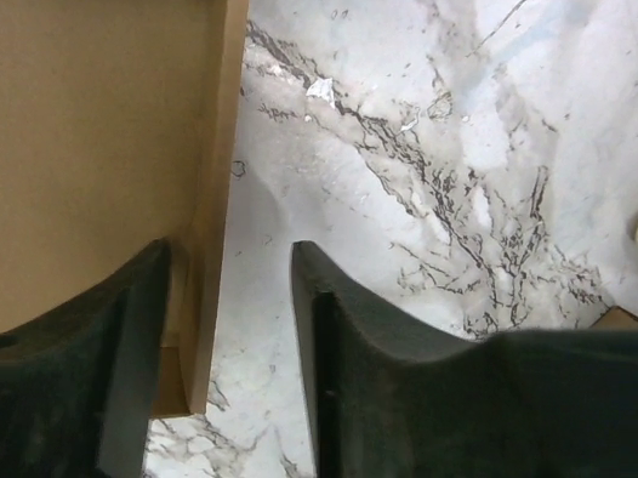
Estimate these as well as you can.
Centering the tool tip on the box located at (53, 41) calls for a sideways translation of 1.8 in to the left.
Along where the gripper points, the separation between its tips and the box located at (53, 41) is 1.3 in.
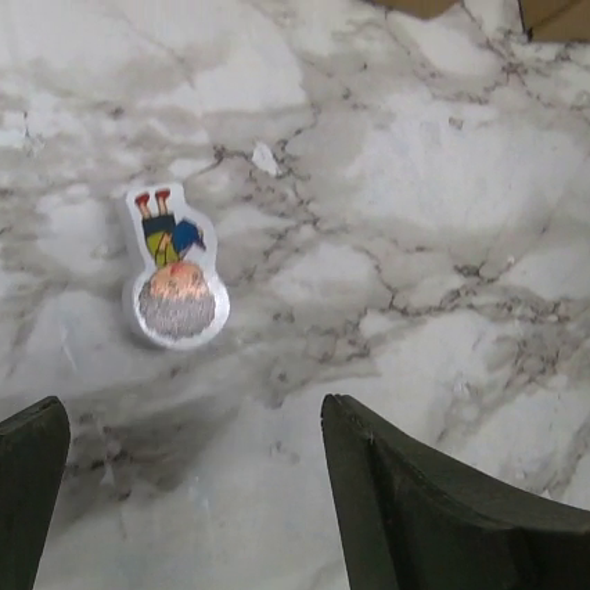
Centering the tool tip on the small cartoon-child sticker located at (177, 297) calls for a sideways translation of 0.2 in to the left.
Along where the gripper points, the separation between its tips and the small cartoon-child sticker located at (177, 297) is 1.3 in.
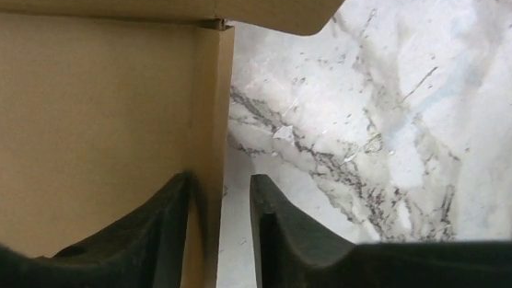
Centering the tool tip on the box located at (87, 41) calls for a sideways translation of 1.8 in to the left.
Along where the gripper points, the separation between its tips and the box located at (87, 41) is 1.1 in.
